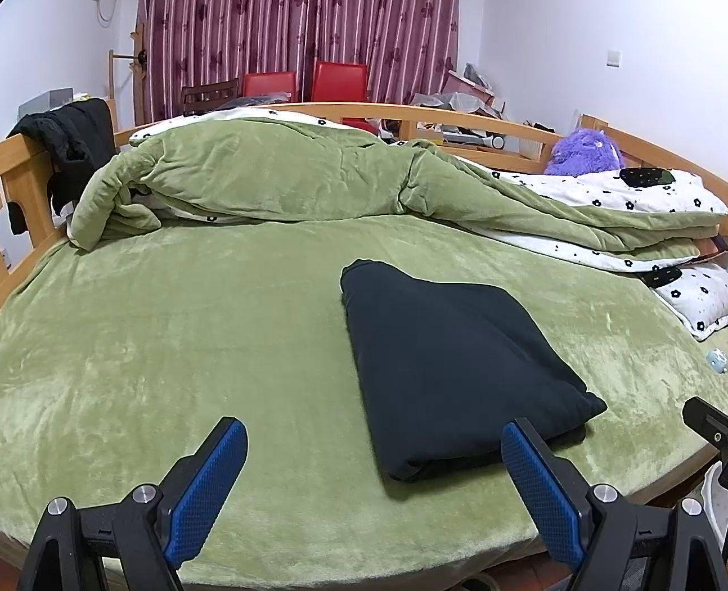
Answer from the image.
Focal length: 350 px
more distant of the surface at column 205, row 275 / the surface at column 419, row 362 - the surface at column 205, row 275
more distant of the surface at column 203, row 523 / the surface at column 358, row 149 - the surface at column 358, row 149
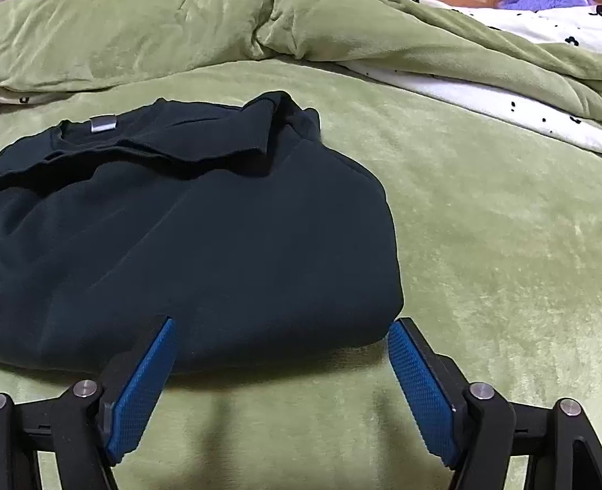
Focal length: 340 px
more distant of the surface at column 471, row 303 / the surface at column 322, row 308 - the surface at column 471, row 303
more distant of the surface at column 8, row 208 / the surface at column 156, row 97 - the surface at column 156, row 97
